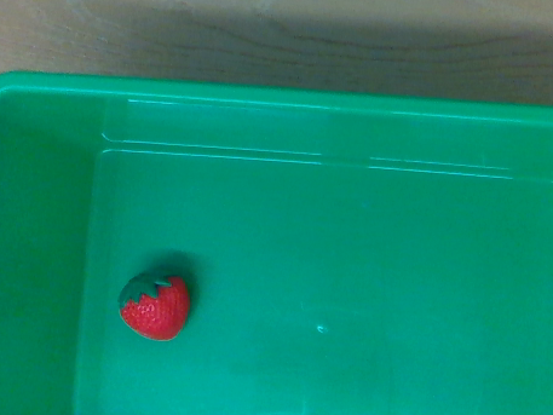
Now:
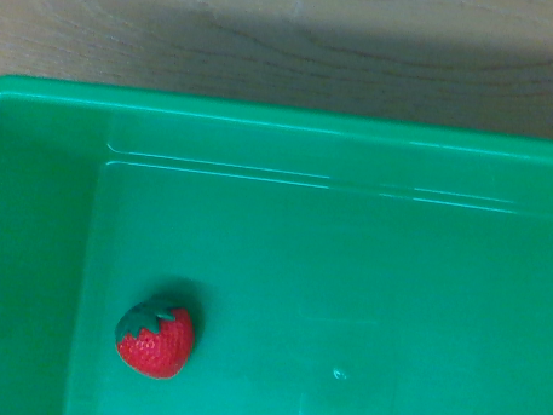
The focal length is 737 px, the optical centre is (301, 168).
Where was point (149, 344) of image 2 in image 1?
[149, 307]
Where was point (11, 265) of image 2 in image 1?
[23, 242]
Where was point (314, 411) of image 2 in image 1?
[301, 364]
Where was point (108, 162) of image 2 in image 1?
[104, 151]
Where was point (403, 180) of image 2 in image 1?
[369, 151]
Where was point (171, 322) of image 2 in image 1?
[168, 288]
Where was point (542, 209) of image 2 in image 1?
[495, 171]
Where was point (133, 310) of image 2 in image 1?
[134, 280]
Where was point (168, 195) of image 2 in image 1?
[160, 177]
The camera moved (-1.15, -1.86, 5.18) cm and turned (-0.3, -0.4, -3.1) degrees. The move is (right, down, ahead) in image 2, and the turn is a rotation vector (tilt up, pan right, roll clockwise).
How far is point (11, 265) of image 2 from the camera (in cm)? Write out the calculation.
Same point in image 1: (23, 242)
Lens distortion: small
Corrected for the turn = (23, 242) rotated by (0.3, 0.4, 3.1) degrees = (26, 223)
Parallax in y = 223 - 265 = -42 px
Pixels from centre = 223 - 168 = 55 px
Depth = (focal length * move down - pixels from centre * move ahead) / parallax = (737 * (-1.86) - 55 * 5.18) / (-42) = (-1370.82 - 284.9) / (-42) = -1655.72 / (-42) = 39.4 cm
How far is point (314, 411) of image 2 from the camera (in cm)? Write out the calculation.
Same point in image 1: (301, 364)
Lens distortion: small
Corrected for the turn = (301, 364) rotated by (0.3, 0.4, 3.1) degrees = (296, 360)
Parallax in y = 360 - 411 = -51 px
Pixels from centre = 360 - 168 = 192 px
Depth = (focal length * move down - pixels from centre * move ahead) / parallax = (737 * (-1.86) - 192 * 5.18) / (-51) = (-1370.82 - 994.56) / (-51) = -2365.38 / (-51) = 46.4 cm
